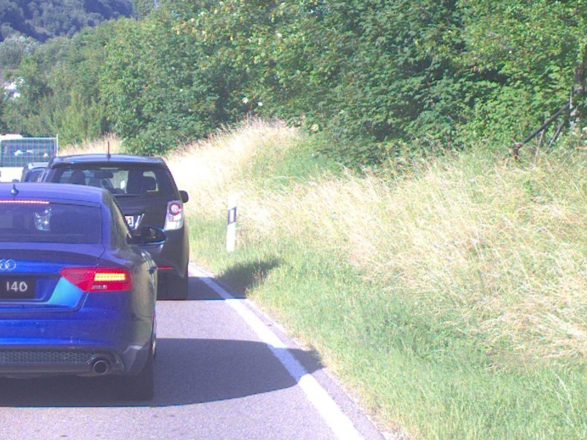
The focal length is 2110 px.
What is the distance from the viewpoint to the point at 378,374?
14584 mm

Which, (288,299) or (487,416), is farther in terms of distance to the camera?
(288,299)

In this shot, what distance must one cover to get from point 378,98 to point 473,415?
29.7 metres

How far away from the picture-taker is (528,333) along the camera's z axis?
52.8 ft

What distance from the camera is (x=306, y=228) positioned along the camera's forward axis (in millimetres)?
33876

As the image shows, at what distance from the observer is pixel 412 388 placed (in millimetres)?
13232

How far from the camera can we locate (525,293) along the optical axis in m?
17.0

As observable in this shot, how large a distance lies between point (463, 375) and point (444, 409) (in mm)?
2377

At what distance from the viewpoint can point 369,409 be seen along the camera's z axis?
13.4 m

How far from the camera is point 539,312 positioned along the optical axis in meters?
16.5

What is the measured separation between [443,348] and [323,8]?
3097 cm

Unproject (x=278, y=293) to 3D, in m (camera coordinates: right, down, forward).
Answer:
(-0.16, 0.81, 23.37)

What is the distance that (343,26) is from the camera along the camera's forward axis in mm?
46807

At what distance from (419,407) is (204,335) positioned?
6.51 m

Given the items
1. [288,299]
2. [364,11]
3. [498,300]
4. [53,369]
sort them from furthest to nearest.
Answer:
[364,11] → [288,299] → [498,300] → [53,369]

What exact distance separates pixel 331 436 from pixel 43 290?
6.41ft

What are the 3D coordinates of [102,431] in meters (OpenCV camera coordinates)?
(-1.09, 1.20, 12.02)

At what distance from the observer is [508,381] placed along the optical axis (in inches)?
539

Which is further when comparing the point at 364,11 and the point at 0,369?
the point at 364,11

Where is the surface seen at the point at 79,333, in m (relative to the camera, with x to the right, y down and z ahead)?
(-1.25, 0.66, 12.33)

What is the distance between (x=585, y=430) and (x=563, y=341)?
5684 mm

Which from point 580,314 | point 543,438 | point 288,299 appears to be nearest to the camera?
point 543,438

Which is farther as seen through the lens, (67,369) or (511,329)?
(511,329)
